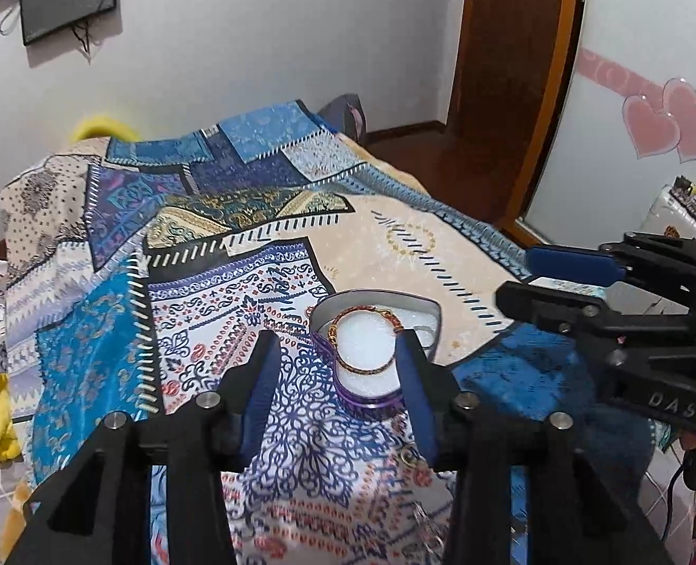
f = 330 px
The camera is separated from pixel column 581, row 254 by 13.5 cm.
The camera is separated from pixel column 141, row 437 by 6.5 cm.
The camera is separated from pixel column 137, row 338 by 23.5 cm.
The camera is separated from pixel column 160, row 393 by 19.9 cm.
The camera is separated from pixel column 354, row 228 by 36.5 cm.
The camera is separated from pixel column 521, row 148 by 157.9 cm.
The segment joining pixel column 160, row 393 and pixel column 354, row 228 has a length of 26.3 cm.
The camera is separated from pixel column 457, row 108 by 185.3 cm.
